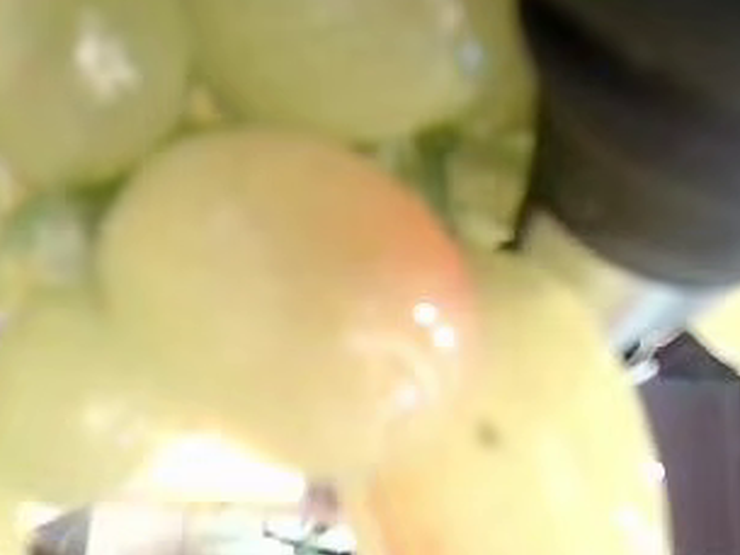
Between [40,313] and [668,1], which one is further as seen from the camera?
[40,313]

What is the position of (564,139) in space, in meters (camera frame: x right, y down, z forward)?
(0.017, -0.012, 0.070)

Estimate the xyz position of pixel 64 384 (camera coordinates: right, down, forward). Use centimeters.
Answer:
(-3.1, 1.1, 7.5)

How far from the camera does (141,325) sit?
2.79 inches

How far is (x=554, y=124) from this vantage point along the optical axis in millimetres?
70

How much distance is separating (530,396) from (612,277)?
0.048 feet

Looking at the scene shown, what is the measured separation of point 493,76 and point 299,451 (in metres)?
0.038

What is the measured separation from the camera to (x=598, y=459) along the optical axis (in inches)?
3.09

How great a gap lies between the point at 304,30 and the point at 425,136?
21mm

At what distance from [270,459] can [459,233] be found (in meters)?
0.035

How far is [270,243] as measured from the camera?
2.65 inches

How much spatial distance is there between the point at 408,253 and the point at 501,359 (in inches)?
0.60

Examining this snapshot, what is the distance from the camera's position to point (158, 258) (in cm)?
7.0

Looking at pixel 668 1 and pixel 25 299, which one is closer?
pixel 668 1

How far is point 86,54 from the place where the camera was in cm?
6.8

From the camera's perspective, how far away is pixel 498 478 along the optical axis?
2.96 inches

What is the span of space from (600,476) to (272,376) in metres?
0.035

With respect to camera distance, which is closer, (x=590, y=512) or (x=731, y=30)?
(x=731, y=30)

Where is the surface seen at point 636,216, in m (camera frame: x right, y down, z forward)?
(0.024, -0.006, 0.071)

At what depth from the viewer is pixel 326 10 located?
65 millimetres

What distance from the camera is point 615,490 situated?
0.262 feet
